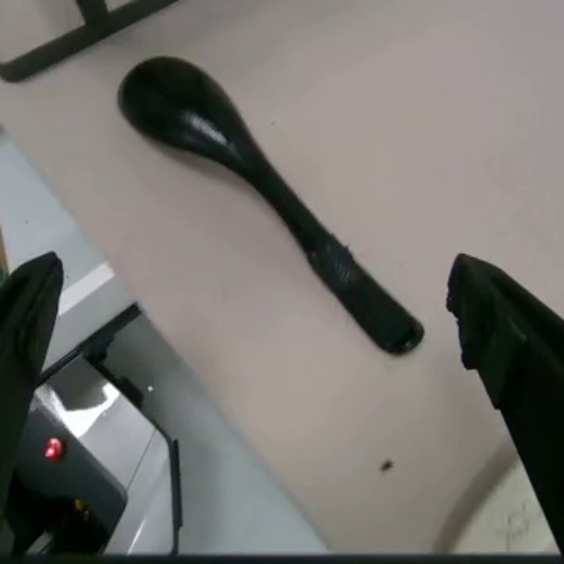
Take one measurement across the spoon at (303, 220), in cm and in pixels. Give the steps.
Real size: about 15.0 cm
Edge pixels: (133, 67), (422, 327)
Size in pixels = sqrt((422 - 133)^2 + (327 - 67)^2) = 389 px
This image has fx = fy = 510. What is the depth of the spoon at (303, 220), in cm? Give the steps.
Depth = focal length * real size / size in pixels = 510 * 15.0 / 389 = 19.7 cm
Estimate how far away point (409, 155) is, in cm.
20.3
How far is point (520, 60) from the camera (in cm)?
21.4
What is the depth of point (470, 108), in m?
0.208
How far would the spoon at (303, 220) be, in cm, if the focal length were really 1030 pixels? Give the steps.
Depth = focal length * real size / size in pixels = 1030 * 15.0 / 389 = 39.7 cm
